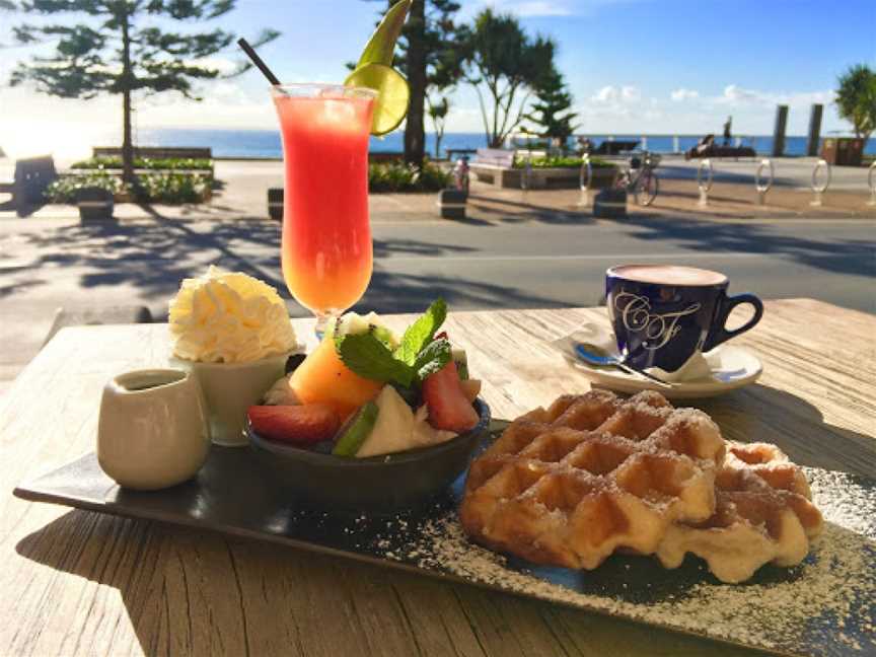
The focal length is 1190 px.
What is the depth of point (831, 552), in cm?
55.1
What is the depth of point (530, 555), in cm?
54.2
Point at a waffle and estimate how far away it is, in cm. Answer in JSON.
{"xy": [593, 479], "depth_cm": 58.3}
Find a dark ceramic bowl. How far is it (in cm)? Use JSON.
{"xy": [367, 472], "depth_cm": 55.4}
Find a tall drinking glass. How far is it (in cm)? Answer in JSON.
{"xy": [324, 194], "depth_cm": 92.3}
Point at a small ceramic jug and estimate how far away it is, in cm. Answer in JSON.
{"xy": [152, 429], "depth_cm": 58.9}
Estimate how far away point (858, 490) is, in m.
0.607
